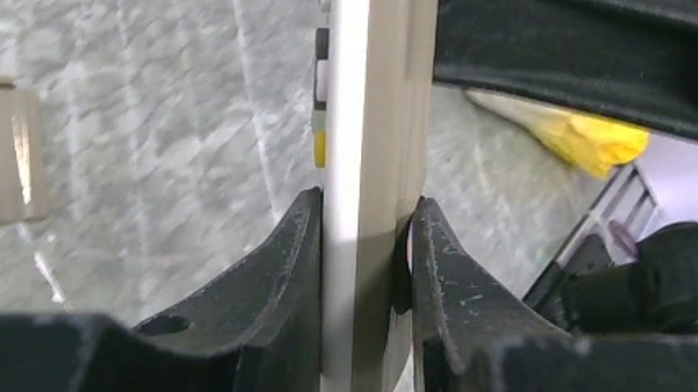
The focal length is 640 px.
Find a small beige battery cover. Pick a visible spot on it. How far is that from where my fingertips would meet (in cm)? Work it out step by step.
Where the fingertips would meet: at (377, 211), depth ≈ 14.9 cm
Small beige battery cover: at (4, 106), depth ≈ 26.4 cm
Forward = object depth - fingertip depth = 26.4 - 14.9 = 11.5 cm
Right of the fingertips ≈ -16.1 cm
Down from the fingertips ≈ -2.9 cm
Straight-line distance = √(forward² + right² + down²) = √(11.5² + (-16.1)² + (-2.9)²) = 20.0 cm
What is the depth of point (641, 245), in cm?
49.2
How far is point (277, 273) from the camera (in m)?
0.096
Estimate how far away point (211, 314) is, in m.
0.080
